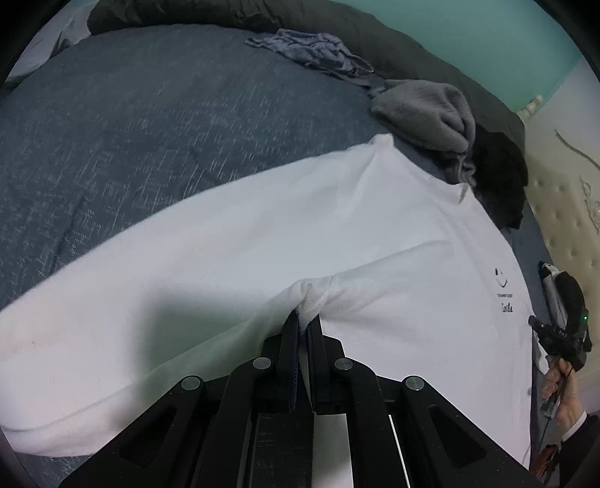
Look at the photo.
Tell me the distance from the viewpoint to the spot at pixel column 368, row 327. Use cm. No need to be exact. Seen from the camera, the spot at pixel column 368, row 327 lies at a depth of 14 centimetres.
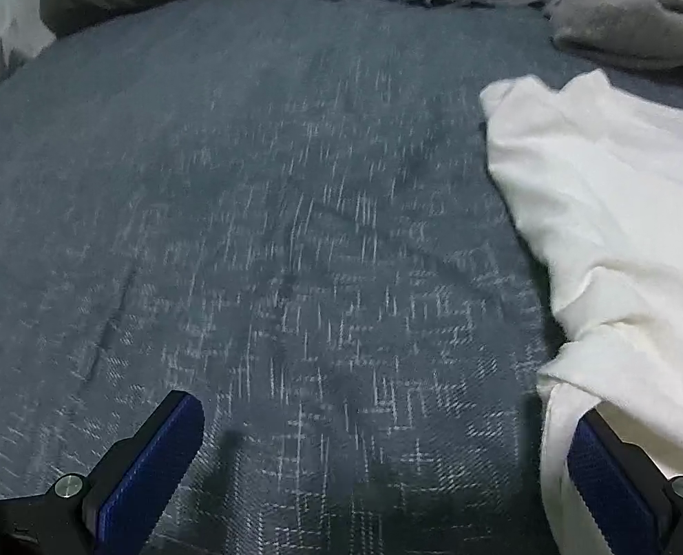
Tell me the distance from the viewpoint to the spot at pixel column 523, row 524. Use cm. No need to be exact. Seen from the camera, the spot at pixel column 523, row 524 lies at a depth of 11 centimetres.
